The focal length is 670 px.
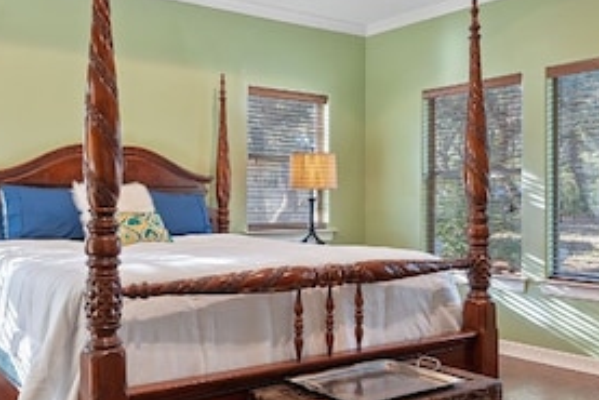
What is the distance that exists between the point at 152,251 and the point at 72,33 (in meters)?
1.95

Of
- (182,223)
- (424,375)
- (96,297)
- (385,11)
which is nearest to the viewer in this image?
(96,297)

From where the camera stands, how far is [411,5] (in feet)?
18.5

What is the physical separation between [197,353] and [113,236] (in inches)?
21.3

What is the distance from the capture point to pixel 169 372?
2.21m

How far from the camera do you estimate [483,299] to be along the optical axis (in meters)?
3.12

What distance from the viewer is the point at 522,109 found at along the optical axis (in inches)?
200

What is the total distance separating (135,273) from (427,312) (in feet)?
4.41

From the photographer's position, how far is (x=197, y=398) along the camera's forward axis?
2227 millimetres

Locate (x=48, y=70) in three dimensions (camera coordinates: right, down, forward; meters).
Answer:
(-1.69, -0.87, 4.30)

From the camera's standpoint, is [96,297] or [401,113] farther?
[401,113]

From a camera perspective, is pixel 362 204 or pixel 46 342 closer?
pixel 46 342

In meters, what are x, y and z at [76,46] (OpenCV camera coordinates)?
(-1.53, -1.05, 4.43)

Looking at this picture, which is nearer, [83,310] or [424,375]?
[83,310]

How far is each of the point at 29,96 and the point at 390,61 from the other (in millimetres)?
3166

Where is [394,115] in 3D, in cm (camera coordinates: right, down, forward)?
(79, -73, 597)

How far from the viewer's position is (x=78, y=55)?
4426mm

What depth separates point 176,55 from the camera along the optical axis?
4.94 m

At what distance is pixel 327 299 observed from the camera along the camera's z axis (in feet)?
8.53

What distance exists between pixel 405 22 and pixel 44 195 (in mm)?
3437

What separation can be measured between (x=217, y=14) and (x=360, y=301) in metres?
3.22

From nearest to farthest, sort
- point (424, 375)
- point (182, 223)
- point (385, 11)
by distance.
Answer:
point (424, 375)
point (182, 223)
point (385, 11)

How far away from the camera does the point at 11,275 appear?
8.90ft
